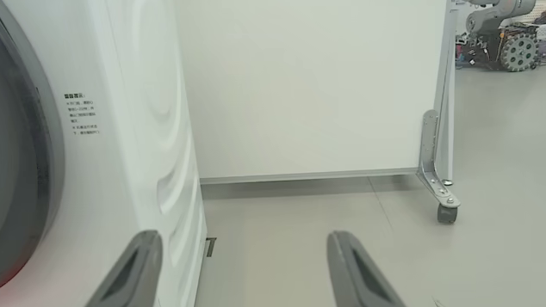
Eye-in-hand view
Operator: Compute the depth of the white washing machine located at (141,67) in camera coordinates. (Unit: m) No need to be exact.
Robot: 0.60 m
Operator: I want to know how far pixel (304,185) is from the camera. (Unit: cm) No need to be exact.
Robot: 134 cm
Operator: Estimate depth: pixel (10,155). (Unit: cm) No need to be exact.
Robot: 43 cm
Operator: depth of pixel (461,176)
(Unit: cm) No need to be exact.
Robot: 132 cm
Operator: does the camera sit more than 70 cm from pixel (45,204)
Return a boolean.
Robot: False
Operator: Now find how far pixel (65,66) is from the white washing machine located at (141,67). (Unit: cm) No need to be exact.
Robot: 16 cm
